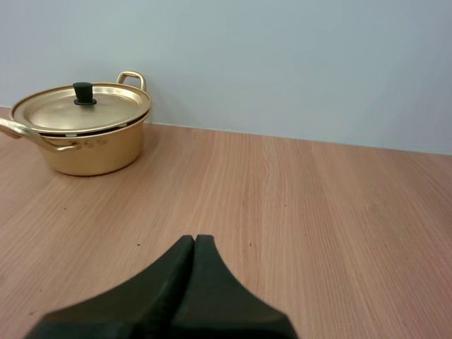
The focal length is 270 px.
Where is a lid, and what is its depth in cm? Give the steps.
Location: (82, 107)
Edges: (13, 108), (149, 108)
Apparent size = 149 - 13 = 136 px
True size ≈ 16.7 cm
Depth = focal length · true size / apparent size = 270 · 16.7 / 136 = 33.2 cm
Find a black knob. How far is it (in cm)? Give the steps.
Location: (83, 88)
Edges: (83, 82), (85, 105)
Apparent size = √((85 - 83)² + (105 - 82)²) = 23 px
True size ≈ 2.8 cm
Depth = focal length · true size / apparent size = 270 · 2.8 / 23 = 32.9 cm
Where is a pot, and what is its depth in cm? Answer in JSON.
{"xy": [83, 125], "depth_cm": 31.3}
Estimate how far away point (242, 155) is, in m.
0.427
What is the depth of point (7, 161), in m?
0.370
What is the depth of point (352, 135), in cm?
47.0
